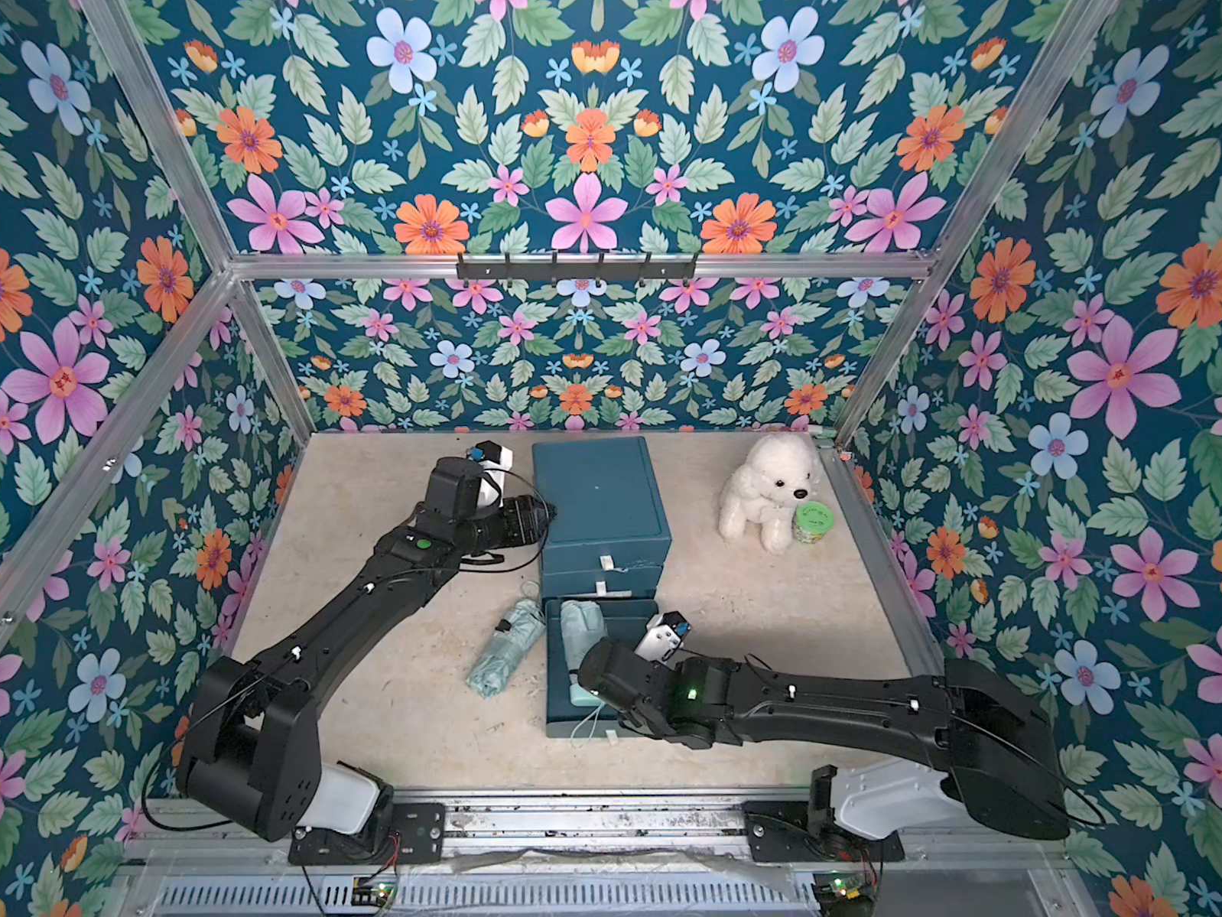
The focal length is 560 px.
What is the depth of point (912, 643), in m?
0.946
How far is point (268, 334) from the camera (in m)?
1.058
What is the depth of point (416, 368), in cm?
112.8
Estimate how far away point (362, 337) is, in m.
1.079
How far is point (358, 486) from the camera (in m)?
1.146
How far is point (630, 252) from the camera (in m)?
0.949
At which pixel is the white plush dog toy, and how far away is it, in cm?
(781, 472), 92.5 cm
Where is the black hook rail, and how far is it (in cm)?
(600, 271), 93.6 cm
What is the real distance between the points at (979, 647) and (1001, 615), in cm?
7.5
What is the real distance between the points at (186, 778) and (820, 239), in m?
1.091
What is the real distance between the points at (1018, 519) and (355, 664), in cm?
92.4
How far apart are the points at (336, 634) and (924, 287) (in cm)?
106.5
